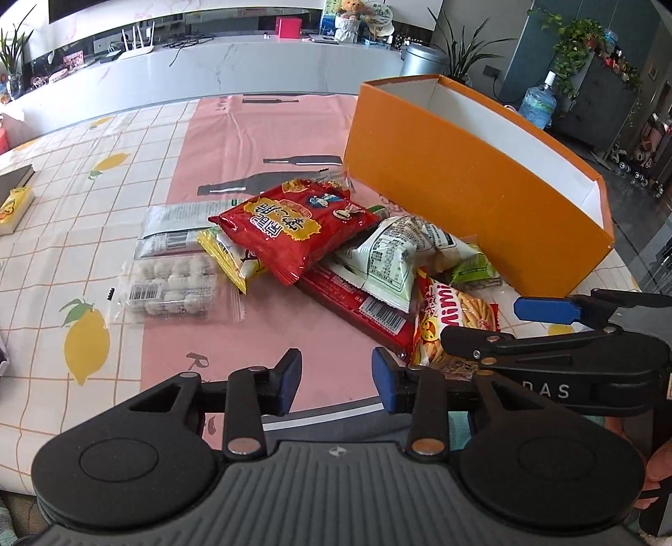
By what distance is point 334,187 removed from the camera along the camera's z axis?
28.1 cm

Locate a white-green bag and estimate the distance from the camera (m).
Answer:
(391, 256), 0.212 m

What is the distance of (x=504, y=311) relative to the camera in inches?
10.79

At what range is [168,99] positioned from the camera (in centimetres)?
128.3

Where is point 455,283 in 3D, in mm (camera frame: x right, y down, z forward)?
(96, 3, 242)

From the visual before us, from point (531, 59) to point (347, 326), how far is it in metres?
2.74

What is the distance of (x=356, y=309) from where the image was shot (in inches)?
9.08

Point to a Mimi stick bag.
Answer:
(454,319)

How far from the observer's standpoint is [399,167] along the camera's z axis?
0.31m

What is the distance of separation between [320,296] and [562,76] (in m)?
2.80

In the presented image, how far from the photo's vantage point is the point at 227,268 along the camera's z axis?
22.6 cm

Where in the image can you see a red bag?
(294,227)

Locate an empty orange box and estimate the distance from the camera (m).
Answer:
[471,185], 0.266 m

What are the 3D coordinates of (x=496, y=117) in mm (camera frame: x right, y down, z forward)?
(234, -240, 373)

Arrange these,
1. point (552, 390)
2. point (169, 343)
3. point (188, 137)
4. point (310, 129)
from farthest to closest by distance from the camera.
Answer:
point (310, 129), point (188, 137), point (169, 343), point (552, 390)

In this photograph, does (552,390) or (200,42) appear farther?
(200,42)

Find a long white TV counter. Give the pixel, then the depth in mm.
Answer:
(252, 59), 1273 mm

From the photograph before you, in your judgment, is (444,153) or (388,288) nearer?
(388,288)

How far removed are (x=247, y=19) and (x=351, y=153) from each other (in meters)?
1.66

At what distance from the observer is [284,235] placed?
0.22m

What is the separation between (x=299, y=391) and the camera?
0.661 ft

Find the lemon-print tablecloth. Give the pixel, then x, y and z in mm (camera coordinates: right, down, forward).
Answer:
(84,210), at (-290, -80, 266)

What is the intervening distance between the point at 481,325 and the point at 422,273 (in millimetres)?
59
